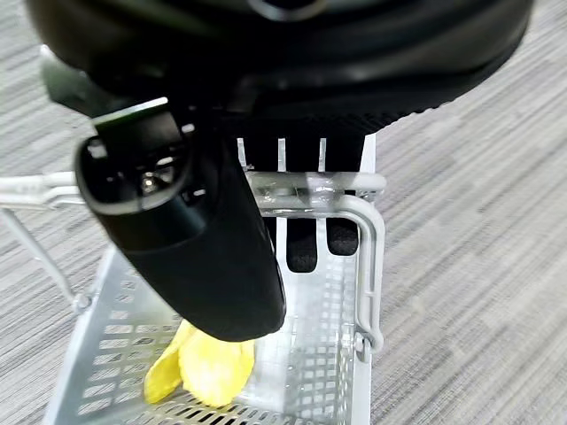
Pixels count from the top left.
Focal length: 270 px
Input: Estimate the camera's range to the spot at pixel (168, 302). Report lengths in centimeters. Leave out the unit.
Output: 6.8
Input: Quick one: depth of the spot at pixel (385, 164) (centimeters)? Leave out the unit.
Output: 79.2
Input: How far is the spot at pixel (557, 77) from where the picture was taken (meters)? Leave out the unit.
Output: 0.953
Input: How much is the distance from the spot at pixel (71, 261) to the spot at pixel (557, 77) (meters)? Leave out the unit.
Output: 1.663
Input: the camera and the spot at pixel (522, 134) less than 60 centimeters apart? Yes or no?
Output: no
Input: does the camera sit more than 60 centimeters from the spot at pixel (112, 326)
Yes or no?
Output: no
